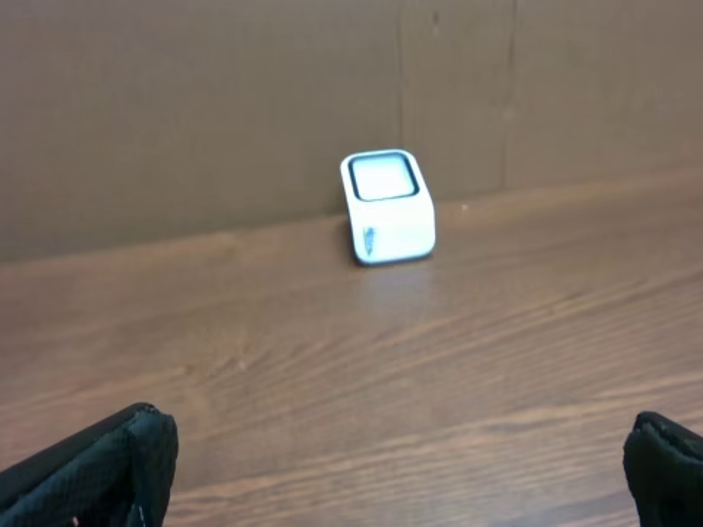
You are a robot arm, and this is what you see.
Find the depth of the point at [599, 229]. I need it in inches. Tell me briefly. 21.4 inches, roughly.
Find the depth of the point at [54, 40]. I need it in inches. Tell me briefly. 20.5 inches, roughly.
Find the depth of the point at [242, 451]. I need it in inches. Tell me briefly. 13.1 inches, roughly.
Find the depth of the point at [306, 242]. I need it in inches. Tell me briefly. 23.1 inches, roughly.
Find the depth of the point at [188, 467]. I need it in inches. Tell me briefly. 12.9 inches, roughly.
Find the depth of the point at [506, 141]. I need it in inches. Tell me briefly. 24.9 inches, roughly.
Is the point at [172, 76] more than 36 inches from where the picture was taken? No.
